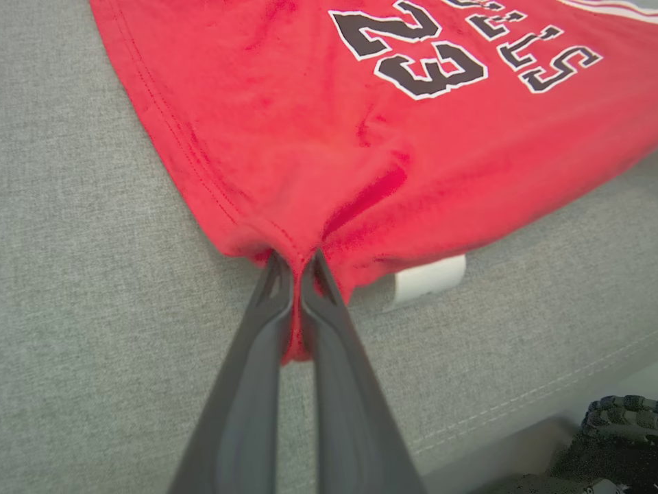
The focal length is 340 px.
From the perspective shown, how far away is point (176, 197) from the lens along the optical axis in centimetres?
15.8

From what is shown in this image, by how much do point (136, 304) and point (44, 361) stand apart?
4.2 centimetres

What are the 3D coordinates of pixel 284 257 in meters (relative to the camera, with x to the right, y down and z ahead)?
(-0.013, 0.003, 0.095)

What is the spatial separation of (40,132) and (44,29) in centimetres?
8.8

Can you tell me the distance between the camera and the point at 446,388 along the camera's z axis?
16.9 centimetres

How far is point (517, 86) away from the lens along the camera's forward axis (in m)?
0.236

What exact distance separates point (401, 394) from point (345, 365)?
10.8cm

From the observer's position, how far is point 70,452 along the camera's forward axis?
11.9 centimetres

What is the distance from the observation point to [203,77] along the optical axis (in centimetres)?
18.5

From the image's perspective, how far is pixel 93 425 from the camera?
0.124 metres

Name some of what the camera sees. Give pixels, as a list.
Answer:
- white label (428,278)

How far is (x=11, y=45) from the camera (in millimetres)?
168

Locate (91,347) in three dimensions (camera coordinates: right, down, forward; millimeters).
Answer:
(-100, 43, 130)

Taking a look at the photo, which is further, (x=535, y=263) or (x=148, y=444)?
(x=535, y=263)

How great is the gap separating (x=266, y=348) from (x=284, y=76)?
0.179 m

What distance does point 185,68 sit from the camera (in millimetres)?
185

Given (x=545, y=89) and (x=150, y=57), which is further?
(x=545, y=89)
